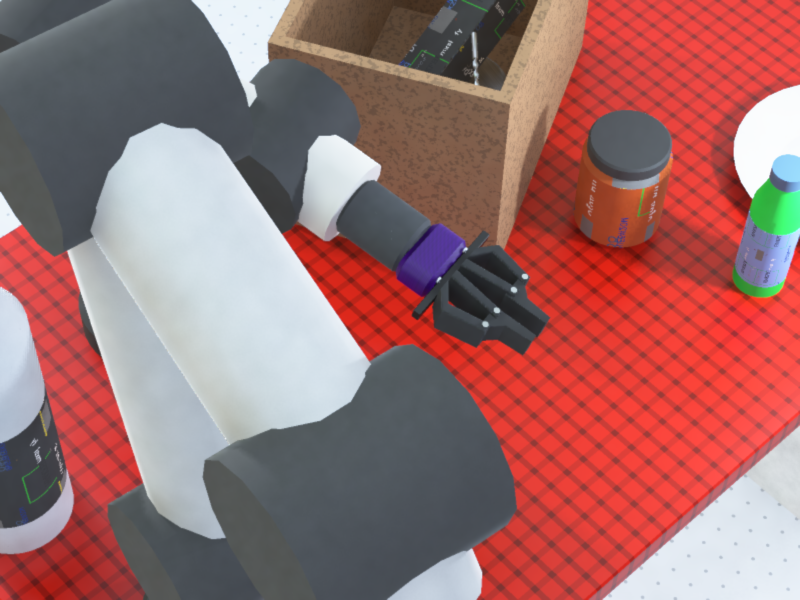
Operator: is the surface at 465,67 closer than 8 ft to the camera
Robot: Yep.
Operator: What distance separates the bottle located at 770,231 from the surface at 465,67? Measure in feet. Leave out the unit.
Robot: 1.0
Operator: From where this photo was taken, how far away is the surface at 537,114? Measure in feet. Leave out the unit.
Robot: 4.9
Operator: Between the surface at 513,108 and the jar located at 623,178, what's the distance? Measure in feet. Leave out the unit.
Robot: 0.5
Operator: Estimate how far from the lens the bottle located at 770,231 is. Measure in feet. Leave out the unit.
Robot: 4.7
Operator: Depth reading at the jar located at 623,178? Measure in feet. Leave out the unit.
Robot: 4.8
Operator: What distance is there between the surface at 532,158 and the surface at 763,220? Measure in feet. Leave out the unit.
Robot: 0.7
Operator: Checking: how far is the surface at 532,158 from my camera right now? Measure in feet. Leave out the unit.
Robot: 5.1
